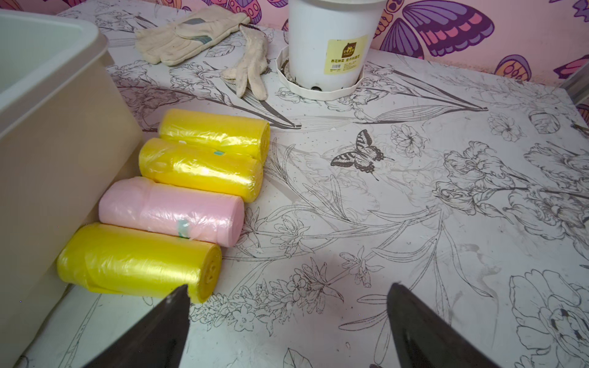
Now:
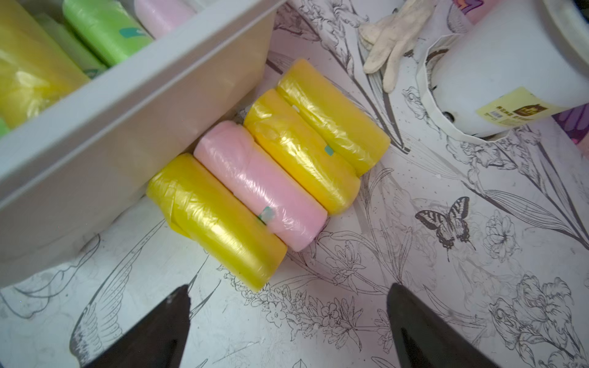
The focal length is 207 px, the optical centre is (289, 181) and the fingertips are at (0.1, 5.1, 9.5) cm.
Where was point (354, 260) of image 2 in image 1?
[296, 227]
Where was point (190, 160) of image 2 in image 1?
[98, 226]
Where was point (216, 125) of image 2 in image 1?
[111, 186]
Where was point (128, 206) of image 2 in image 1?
[50, 309]
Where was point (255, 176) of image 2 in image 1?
[157, 203]
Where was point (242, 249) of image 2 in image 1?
[167, 268]
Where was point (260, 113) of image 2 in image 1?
[147, 157]
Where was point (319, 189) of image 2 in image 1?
[221, 183]
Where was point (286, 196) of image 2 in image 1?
[193, 202]
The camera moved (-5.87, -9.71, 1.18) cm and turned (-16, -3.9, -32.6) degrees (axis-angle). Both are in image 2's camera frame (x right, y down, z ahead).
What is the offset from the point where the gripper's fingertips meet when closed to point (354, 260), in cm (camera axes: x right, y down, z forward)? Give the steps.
Match in image 1: (296, 227)
Lens distortion: small
Corrected for the turn = (296, 227) rotated by (16, 3.9, 32.6) degrees = (300, 172)
Parallax in y = 172 − 260 = -88 px
Pixels from centre = 172 − 181 = -9 px
Depth = (focal length × move down − pixels from centre × move ahead) / parallax = (207 × (-9.71) − (-9) × 1.18) / (-88) = (-2009.97 − (-10.62)) / (-88) = -1999.35 / (-88) = 22.7 cm
Right of the camera ≈ 7.1 cm
Down from the camera ≈ 8.1 cm
From the fingertips = (right, down, depth) − fingertips = (7.1, 8.1, 22.7) − (0.1, 5.1, 9.5) = (7.0, 3.0, 13.2) cm
Between the fingers? no
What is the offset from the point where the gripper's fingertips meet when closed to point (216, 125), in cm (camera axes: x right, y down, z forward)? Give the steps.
Match in image 1: (111, 186)
Lens distortion: small
Corrected for the turn = (111, 186) rotated by (16, 3.9, 32.6) degrees = (160, 32)
Parallax in y = 32 − 125 = -93 px
Pixels from centre = 32 − 181 = -149 px
Depth = (focal length × move down − pixels from centre × move ahead) / parallax = (207 × (-9.71) − (-149) × 1.18) / (-93) = (-2009.97 − (-175.82)) / (-93) = -1834.15 / (-93) = 19.7 cm
Right of the camera ≈ -6.9 cm
Down from the camera ≈ -5.0 cm
From the fingertips = (right, down, depth) − fingertips = (-6.9, -5.0, 19.7) − (0.1, 5.1, 9.5) = (-7.0, -10.1, 10.2) cm
Between the fingers? no
